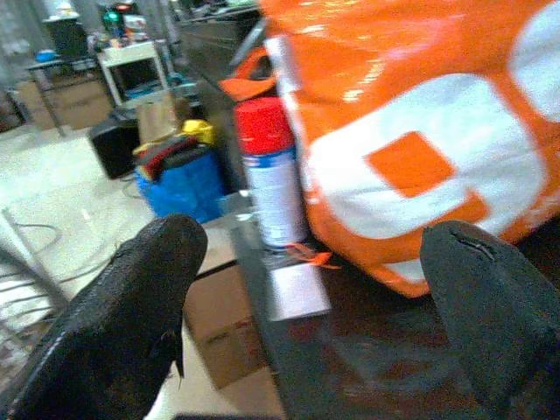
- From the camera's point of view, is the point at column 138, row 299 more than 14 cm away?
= No.
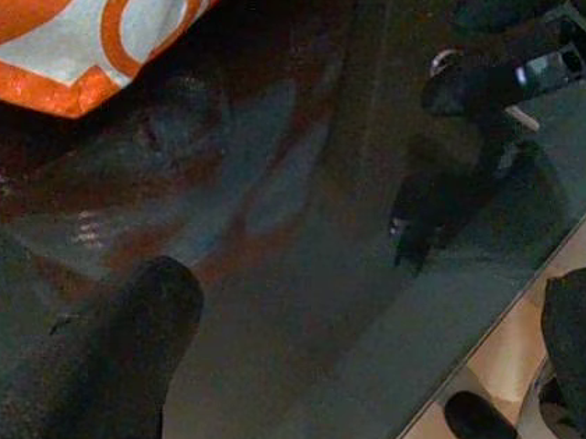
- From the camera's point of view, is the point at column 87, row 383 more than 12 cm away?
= No.
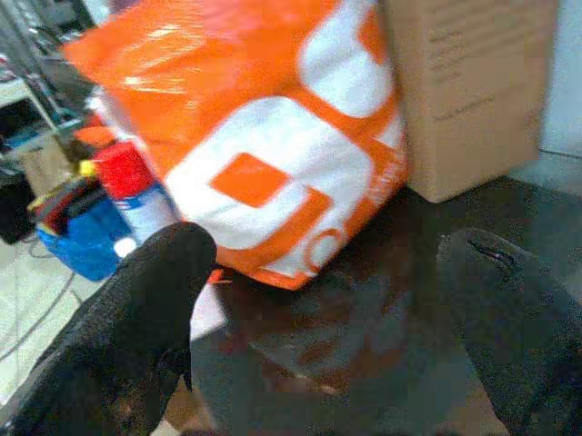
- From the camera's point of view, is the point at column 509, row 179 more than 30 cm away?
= Yes.
